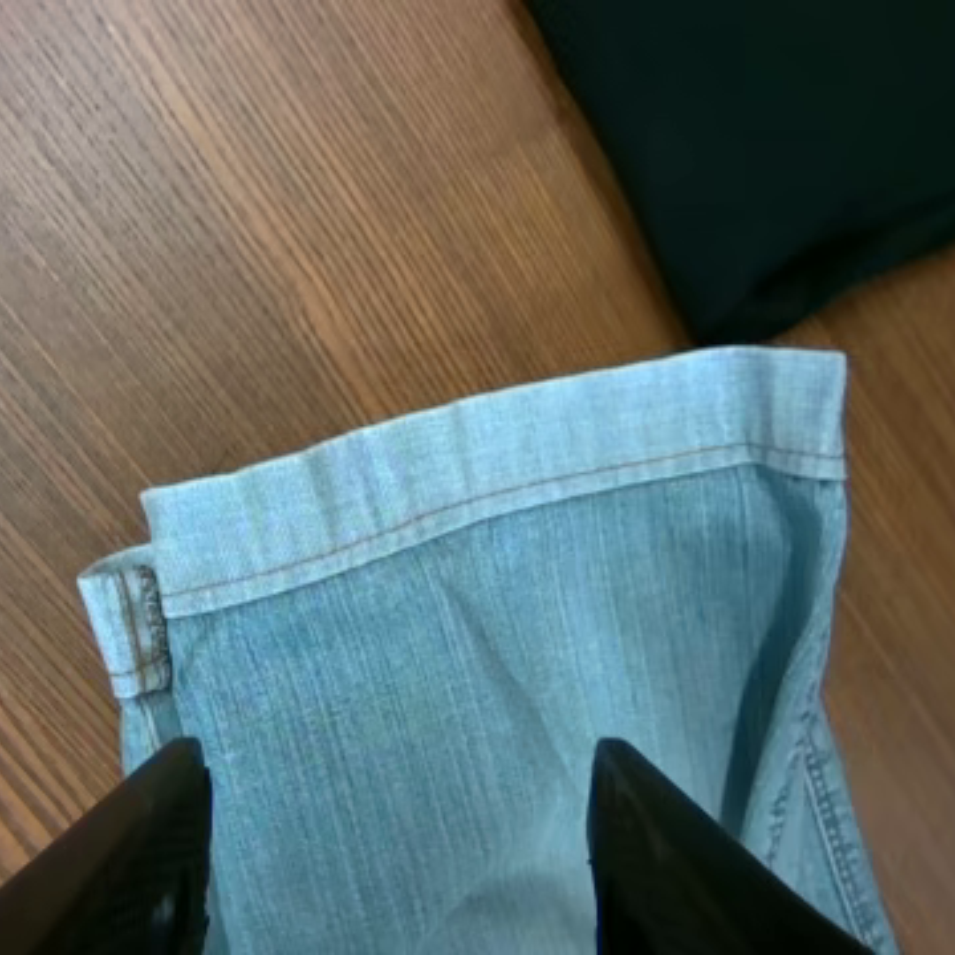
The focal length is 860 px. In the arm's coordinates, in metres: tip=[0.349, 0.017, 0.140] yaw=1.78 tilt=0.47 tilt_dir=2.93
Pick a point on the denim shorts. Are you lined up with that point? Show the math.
Denim shorts: at (515, 579)
Spot straight below the gripper: (293, 581)
Error right in the picture ≈ 0.065 m
Error up in the picture ≈ -0.001 m
Picture right, in the arm's axes = (cos(yaw), sin(yaw)) = (cos(1.78), sin(1.78)) = (-0.208, 0.978)
Picture up, in the arm's axes = (-sin(yaw), cos(yaw)) = (-0.978, -0.208)
Move = error right × picture right + error up × picture up = 0.065 × (-0.208, 0.978) + (-0.001) × (-0.978, -0.208) = (-0.013, 0.064) m
New position = tip + move = (0.349, 0.017) + (-0.013, 0.064) = (0.336, 0.081) m
Distance to move = √((-0.013)² + 0.064²) = 0.065 m
Lined up (within 0.02 m)? 0.065 ≥ 0.02, so no
